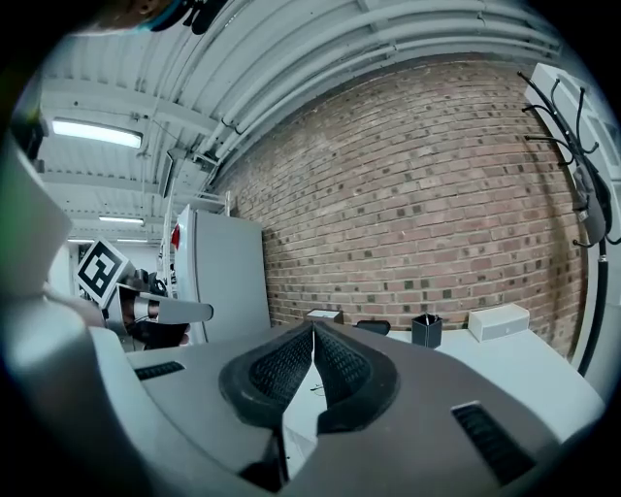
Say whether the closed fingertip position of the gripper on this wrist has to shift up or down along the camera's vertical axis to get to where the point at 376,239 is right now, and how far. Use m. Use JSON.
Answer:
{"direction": "up", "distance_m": 0.104}

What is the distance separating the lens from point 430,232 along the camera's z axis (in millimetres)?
577

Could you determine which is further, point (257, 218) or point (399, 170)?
point (257, 218)

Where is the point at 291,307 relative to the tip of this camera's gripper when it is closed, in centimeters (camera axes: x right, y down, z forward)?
(-15.6, 37.0, 91.3)

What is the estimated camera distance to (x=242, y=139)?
123.0 centimetres

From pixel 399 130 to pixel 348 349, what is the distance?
3.374 feet

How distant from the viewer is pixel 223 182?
69.12 inches

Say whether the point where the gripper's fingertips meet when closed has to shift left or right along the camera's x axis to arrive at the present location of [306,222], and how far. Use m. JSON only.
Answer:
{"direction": "left", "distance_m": 0.045}

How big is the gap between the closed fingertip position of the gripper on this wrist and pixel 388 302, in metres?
0.72

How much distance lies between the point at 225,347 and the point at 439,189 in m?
0.87

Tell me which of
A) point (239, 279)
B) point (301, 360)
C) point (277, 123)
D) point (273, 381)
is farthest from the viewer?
point (277, 123)

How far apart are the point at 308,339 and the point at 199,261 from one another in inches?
34.19

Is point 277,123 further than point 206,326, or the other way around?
point 277,123

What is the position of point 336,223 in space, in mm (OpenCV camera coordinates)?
(130, -149, 842)

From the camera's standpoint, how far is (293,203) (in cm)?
102.3

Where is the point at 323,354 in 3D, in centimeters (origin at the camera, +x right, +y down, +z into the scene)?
(0.7, 7.6, 9.3)

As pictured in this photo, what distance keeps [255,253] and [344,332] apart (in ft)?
3.43

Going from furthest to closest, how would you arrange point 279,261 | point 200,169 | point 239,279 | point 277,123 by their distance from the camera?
1. point 200,169
2. point 277,123
3. point 279,261
4. point 239,279

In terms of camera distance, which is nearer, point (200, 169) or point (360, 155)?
point (360, 155)

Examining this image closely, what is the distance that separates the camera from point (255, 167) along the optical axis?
1321 millimetres

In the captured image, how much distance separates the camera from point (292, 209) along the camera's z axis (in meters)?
1.03

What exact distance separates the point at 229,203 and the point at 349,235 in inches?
52.38

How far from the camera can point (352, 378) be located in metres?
0.06

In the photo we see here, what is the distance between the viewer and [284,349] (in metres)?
0.07

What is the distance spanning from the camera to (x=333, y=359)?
8.3 cm

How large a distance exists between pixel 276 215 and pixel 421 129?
1.12 m

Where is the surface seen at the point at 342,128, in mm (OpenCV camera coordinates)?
(189, -816, 820)
